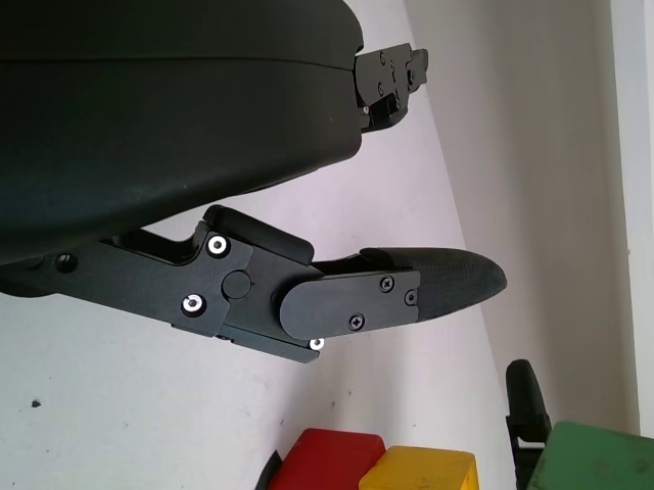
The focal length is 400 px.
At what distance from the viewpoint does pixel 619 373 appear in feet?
1.758

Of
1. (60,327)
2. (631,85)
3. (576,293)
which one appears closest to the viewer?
(60,327)

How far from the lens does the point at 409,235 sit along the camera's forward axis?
1.243 ft

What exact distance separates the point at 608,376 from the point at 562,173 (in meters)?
0.305

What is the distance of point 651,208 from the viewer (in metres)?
0.423

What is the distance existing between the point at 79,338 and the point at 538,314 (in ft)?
1.878

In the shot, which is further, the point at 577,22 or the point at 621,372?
the point at 621,372

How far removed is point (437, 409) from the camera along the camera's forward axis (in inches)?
15.53

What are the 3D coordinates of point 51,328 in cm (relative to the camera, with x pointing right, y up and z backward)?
(-8.5, -2.7, -12.2)

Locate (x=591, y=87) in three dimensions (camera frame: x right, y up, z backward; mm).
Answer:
(270, 157, -405)

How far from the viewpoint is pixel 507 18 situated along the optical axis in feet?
1.345

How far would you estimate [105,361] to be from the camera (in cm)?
13.5

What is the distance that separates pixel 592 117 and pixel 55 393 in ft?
1.635

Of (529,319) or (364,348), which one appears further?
(529,319)

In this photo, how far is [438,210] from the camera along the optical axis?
0.462 metres

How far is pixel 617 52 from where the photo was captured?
0.380 m

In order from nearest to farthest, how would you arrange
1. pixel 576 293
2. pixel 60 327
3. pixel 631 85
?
pixel 60 327
pixel 631 85
pixel 576 293

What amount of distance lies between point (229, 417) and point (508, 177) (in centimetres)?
43.2

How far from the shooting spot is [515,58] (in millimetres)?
423

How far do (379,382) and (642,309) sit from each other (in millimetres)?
380

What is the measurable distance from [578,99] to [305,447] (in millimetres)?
428

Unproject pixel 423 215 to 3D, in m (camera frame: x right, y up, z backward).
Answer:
(0.101, 0.026, -0.416)

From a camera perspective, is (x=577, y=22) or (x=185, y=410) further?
(x=577, y=22)
